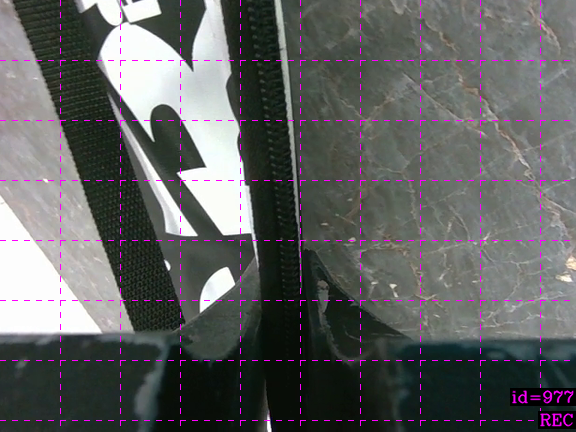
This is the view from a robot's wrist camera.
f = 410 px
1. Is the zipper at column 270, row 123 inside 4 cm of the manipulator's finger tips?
no
